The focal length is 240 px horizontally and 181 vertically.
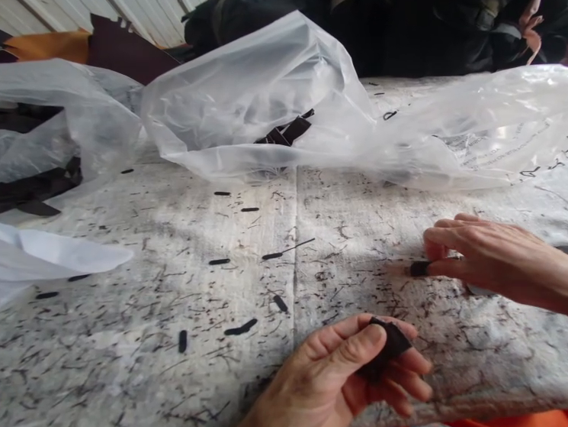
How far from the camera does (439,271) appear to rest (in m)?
0.198

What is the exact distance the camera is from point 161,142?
0.275 meters

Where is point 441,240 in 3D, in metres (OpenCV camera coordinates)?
(0.134, 0.031, 0.180)

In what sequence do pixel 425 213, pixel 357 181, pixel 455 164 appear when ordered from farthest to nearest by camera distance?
1. pixel 357 181
2. pixel 425 213
3. pixel 455 164

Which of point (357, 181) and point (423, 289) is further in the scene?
point (357, 181)

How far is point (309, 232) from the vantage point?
0.879 ft

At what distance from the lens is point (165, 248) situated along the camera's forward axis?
29.5 cm

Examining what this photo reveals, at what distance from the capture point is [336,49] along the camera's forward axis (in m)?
0.169

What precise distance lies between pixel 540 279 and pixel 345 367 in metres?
0.145

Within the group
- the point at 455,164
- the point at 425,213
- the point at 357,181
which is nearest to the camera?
the point at 455,164

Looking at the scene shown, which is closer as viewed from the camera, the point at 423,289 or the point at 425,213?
the point at 423,289

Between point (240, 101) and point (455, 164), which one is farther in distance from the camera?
point (240, 101)

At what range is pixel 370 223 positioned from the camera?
0.852 ft

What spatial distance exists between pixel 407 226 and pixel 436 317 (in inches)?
4.59

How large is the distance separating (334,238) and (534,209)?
248 millimetres

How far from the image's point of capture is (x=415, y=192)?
0.269 metres

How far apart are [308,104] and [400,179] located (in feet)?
0.607

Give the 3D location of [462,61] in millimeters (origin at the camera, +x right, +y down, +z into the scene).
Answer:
(367, -425, 396)

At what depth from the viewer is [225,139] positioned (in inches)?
12.46

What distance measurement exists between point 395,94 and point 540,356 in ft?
1.722

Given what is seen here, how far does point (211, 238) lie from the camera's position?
0.286 m

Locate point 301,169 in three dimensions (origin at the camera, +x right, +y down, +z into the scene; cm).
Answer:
(2.6, -8.3, 33.7)

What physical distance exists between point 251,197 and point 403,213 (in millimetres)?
188
